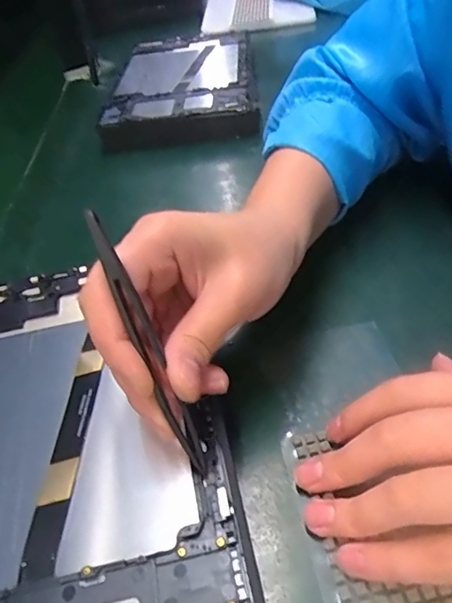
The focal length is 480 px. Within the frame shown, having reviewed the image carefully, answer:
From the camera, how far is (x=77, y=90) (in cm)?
62.4

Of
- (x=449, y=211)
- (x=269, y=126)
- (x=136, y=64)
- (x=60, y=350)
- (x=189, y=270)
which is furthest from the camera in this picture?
(x=136, y=64)

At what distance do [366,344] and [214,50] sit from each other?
1.484ft

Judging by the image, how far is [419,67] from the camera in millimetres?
289

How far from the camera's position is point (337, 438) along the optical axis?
8.47 inches

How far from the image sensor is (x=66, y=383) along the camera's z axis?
245 mm

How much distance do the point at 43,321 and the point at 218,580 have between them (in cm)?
16.8

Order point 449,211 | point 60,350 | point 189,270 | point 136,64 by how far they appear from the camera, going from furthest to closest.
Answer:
point 136,64 > point 449,211 > point 60,350 > point 189,270

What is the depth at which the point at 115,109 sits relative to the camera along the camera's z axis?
48.3 cm

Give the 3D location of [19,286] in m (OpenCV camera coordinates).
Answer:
(-0.125, -0.009, 0.292)

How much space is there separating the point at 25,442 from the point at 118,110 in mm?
366

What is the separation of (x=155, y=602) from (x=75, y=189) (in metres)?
0.352

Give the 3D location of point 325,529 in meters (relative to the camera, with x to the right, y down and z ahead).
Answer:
(0.039, 0.090, 0.189)

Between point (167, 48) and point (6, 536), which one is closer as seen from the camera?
point (6, 536)

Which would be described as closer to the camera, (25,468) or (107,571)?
(107,571)

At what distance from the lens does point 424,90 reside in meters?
0.302

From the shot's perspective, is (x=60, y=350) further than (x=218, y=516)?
Yes

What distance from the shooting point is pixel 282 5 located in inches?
28.66

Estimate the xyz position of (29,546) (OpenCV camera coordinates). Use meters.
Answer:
(-0.075, 0.093, 0.182)

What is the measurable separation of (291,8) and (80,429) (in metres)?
0.726

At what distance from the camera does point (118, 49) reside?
724 millimetres

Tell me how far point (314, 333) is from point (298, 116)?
149 millimetres

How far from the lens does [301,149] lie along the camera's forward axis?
288 mm
